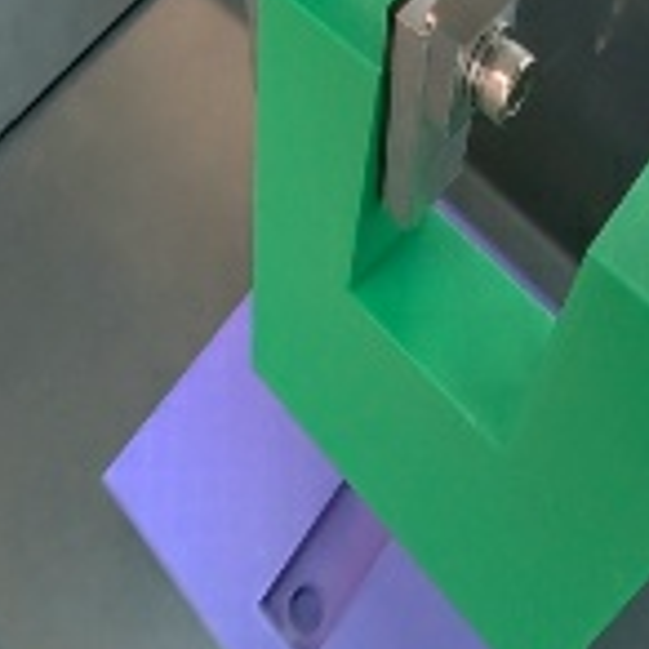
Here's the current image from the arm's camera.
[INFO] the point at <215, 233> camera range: 49cm
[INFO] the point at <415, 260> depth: 16cm
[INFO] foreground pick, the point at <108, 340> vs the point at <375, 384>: The point at <375, 384>
